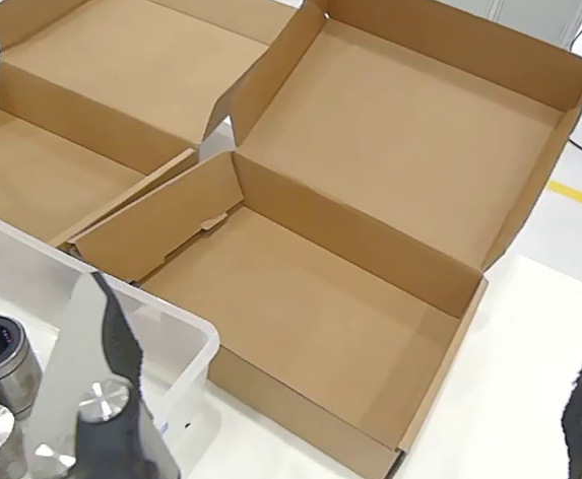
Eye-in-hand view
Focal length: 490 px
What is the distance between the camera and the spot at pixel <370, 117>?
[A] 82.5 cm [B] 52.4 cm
[B] 52.4 cm
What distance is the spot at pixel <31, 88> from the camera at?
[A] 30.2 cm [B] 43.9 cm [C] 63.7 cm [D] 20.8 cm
[C] 63.7 cm
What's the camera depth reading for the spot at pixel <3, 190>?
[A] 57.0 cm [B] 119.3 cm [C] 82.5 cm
[A] 57.0 cm
